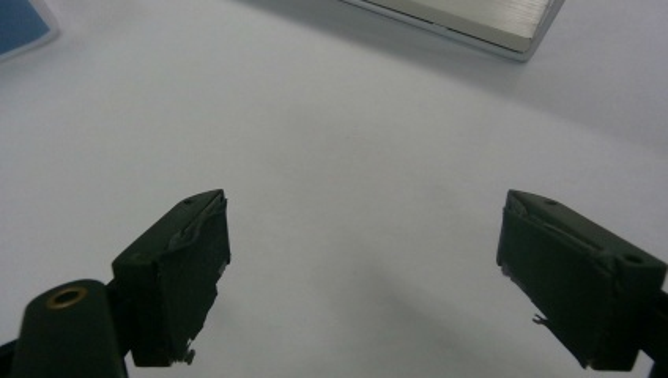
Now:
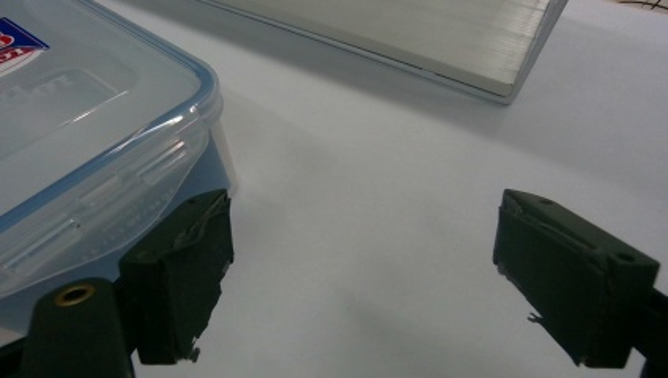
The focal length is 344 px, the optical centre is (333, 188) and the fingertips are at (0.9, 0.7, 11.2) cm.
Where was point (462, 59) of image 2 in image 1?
[476, 11]
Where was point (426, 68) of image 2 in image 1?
[437, 22]
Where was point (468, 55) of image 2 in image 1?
[483, 7]
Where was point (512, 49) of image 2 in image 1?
[531, 1]
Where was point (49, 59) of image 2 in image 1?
out of view
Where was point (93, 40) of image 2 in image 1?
out of view
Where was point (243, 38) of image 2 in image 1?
out of view
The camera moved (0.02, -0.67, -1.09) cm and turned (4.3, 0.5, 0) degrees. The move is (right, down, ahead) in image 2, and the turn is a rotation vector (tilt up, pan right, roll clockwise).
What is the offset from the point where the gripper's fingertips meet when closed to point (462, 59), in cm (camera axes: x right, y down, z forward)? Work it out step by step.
Same point in image 1: (476, 11)
Lens distortion: small
With the camera's turn undone = (476, 11) rotated by (-4.3, -0.5, 0) degrees = (468, 43)
Parallax in y = 43 - 59 = -16 px
Pixels from centre = 43 - 188 = -145 px
Depth = (focal length * move down - pixels from centre * move ahead) / parallax = (344 * (-0.67) - (-145) * (-1.09)) / (-16) = (-230.48 - 158.05) / (-16) = -388.53 / (-16) = 24.3 cm
Right of the camera = (x - centre x) * depth / focal length = (462 - 333) * 24.3 / 344 = 9.1 cm
Down from the camera = (y - centre y) * depth / focal length = (59 - 188) * 24.3 / 344 = -9.1 cm
From the fingertips = (right, down, depth) - fingertips = (9.1, -9.1, 24.3) - (0.9, 0.7, 11.2) = (8.2, -9.8, 13.1) cm
Would closing now pinch that exact spot? no
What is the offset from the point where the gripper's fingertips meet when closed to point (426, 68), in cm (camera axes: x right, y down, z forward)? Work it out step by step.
Same point in image 1: (437, 22)
Lens distortion: small
With the camera's turn undone = (437, 22) rotated by (-4.3, -0.5, 0) degrees = (430, 53)
Parallax in y = 53 - 68 = -15 px
Pixels from centre = 53 - 188 = -135 px
Depth = (focal length * move down - pixels from centre * move ahead) / parallax = (344 * (-0.67) - (-135) * (-1.09)) / (-15) = (-230.48 - 147.15) / (-15) = -377.63 / (-15) = 25.2 cm
Right of the camera = (x - centre x) * depth / focal length = (426 - 333) * 25.2 / 344 = 6.8 cm
Down from the camera = (y - centre y) * depth / focal length = (68 - 188) * 25.2 / 344 = -8.8 cm
From the fingertips = (right, down, depth) - fingertips = (6.8, -8.8, 25.2) - (0.9, 0.7, 11.2) = (5.9, -9.5, 14.0) cm
Would closing now pinch that exact spot? no
